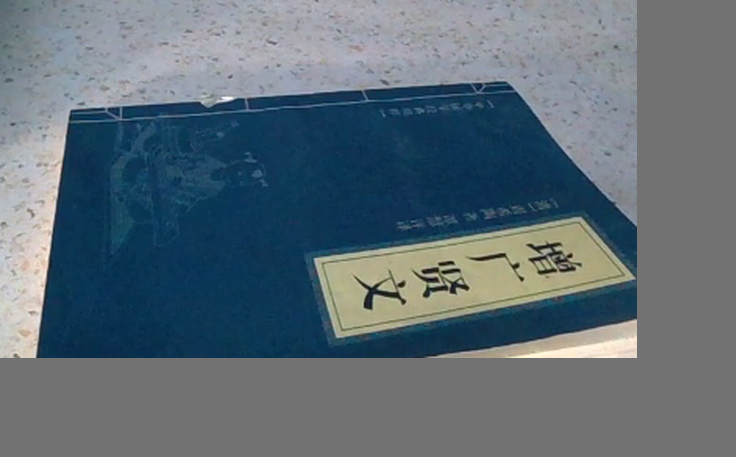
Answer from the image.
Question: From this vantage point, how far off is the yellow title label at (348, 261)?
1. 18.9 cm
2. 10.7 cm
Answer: 1.

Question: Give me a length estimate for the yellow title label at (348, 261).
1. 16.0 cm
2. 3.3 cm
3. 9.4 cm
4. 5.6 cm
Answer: 3.

